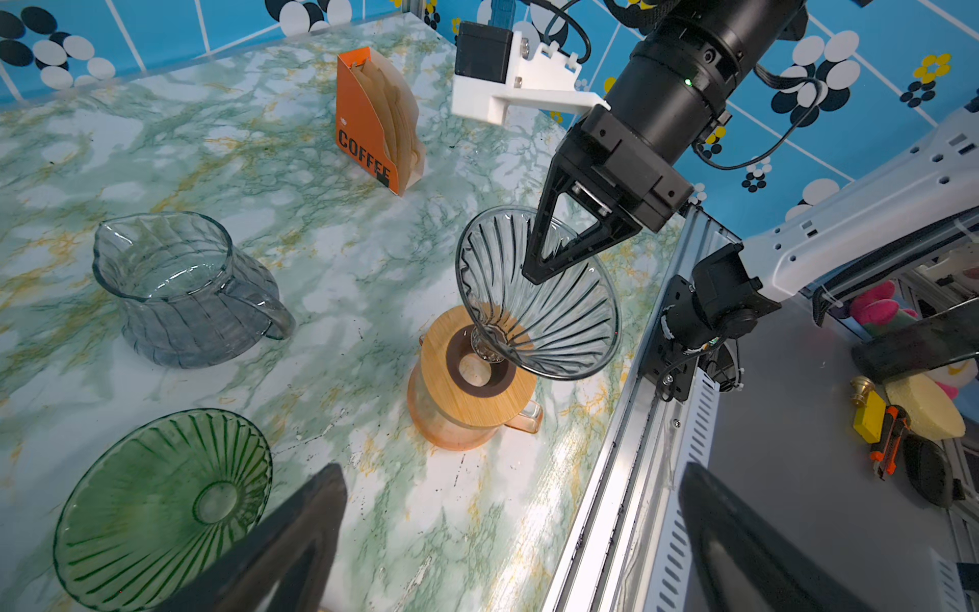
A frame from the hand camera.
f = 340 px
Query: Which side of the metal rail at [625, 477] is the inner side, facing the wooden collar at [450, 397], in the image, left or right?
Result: left
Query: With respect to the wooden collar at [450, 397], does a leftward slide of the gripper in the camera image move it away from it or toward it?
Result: toward it
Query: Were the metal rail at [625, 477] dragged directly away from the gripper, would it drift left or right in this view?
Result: right
